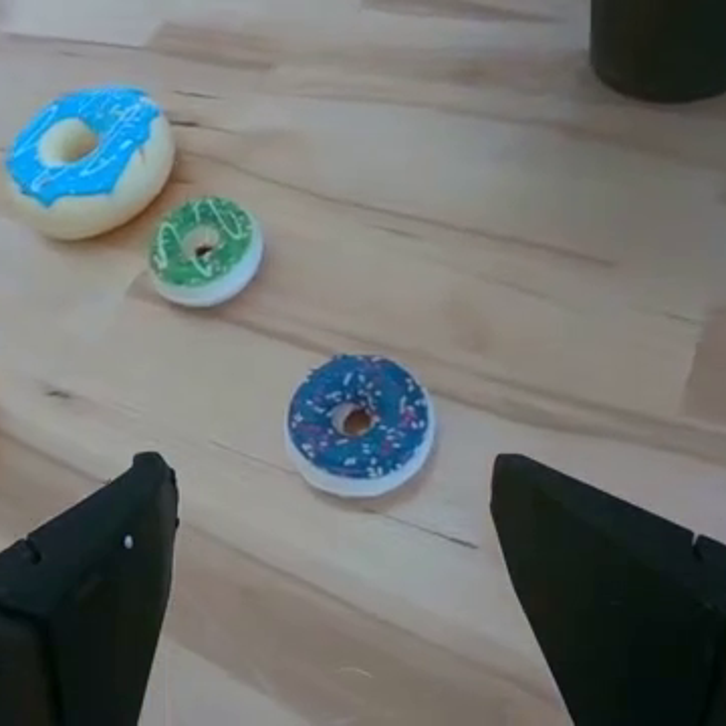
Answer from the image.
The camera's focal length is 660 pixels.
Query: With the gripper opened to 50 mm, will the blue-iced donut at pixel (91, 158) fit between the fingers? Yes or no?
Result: no
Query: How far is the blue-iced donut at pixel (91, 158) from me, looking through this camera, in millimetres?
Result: 296
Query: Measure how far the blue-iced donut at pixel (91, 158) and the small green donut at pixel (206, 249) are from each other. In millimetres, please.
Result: 78
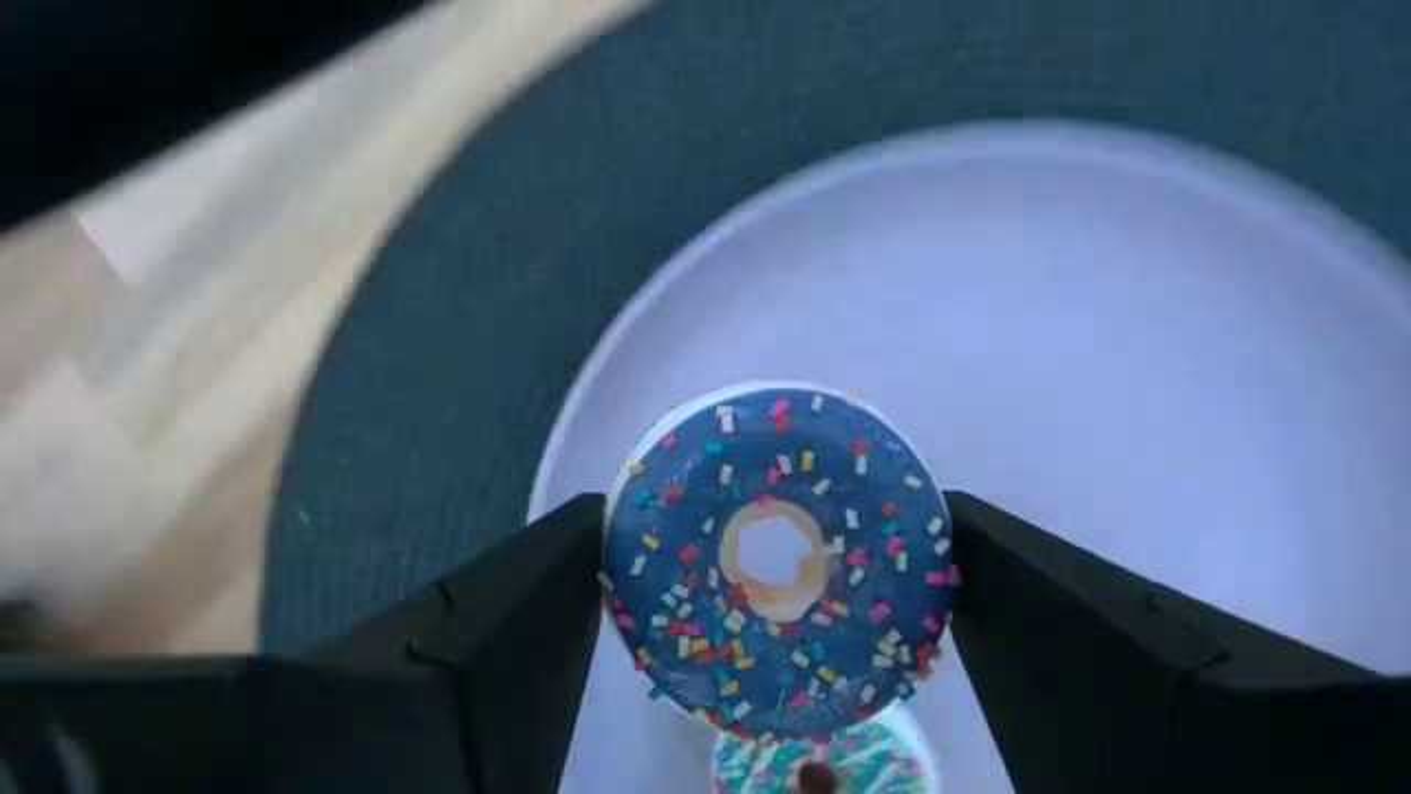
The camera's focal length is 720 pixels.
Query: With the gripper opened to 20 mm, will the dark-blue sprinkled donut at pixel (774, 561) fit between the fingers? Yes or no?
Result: no
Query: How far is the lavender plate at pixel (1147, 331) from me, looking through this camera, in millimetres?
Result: 159
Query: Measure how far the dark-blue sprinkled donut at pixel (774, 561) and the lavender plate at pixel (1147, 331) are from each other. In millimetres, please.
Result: 115
